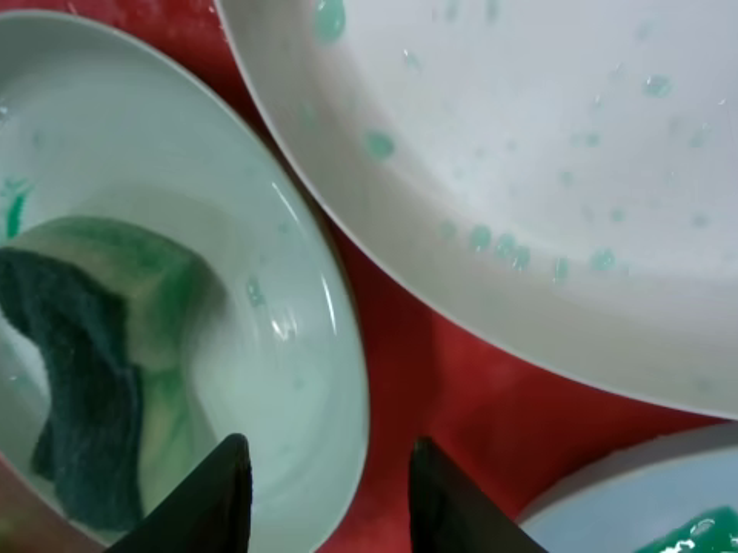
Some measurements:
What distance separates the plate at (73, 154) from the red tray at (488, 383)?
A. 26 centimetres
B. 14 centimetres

B. 14 centimetres

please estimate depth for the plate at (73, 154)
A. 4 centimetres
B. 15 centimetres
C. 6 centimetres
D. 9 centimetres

B. 15 centimetres

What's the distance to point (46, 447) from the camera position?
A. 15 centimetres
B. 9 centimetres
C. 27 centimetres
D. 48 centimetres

A. 15 centimetres

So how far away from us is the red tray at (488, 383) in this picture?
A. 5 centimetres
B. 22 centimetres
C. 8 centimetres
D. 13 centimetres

D. 13 centimetres

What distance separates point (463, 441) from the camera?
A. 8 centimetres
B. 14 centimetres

B. 14 centimetres

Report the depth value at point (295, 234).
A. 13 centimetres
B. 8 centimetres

A. 13 centimetres

